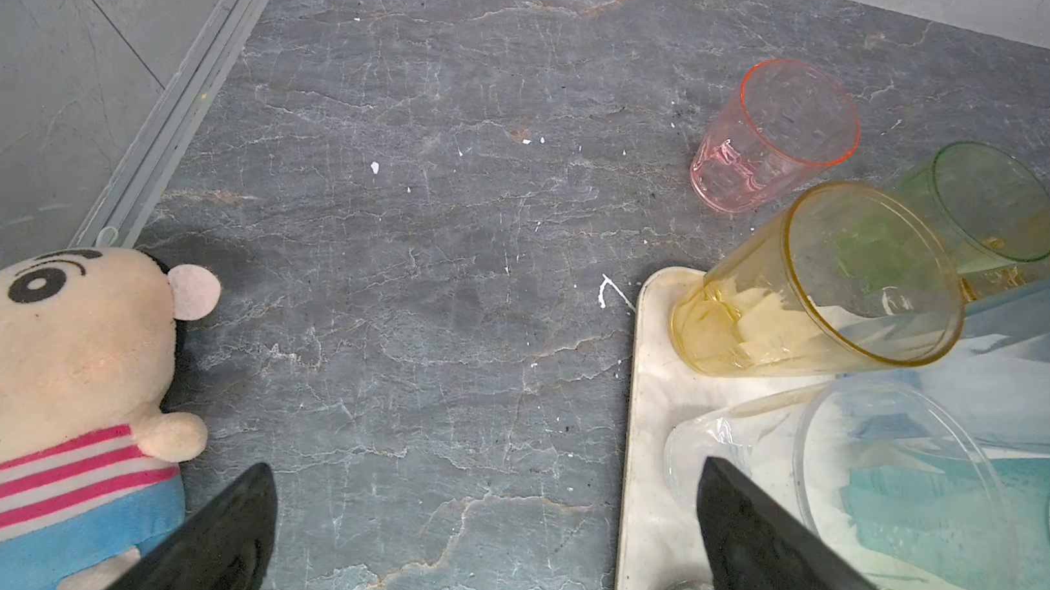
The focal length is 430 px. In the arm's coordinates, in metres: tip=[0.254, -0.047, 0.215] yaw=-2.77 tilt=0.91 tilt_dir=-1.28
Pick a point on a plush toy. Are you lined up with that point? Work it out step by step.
Plush toy: at (28, 378)
Where the gripper would land if lowered vertically: (460, 473)
Offset right in the image: about -0.203 m
Offset up in the image: about 0.039 m
Image right, in the arm's axes = (cos(yaw), sin(yaw)) = (cos(-2.77), sin(-2.77)) = (-0.932, -0.363)
Image up, in the arm's axes = (-sin(yaw), cos(yaw)) = (0.363, -0.932)
Move = offset right * image right + offset up * image up = -0.203 * (-0.932, -0.363) + 0.039 * (0.363, -0.932) = (0.203, 0.037) m
Target = tip + move = (0.254, -0.047) + (0.203, 0.037) = (0.457, -0.010) m
Distance to move = sqrt(0.203^2 + 0.037^2) = 0.206 m
Lined up (within 0.02 m)? 0.206 >= 0.02, so no
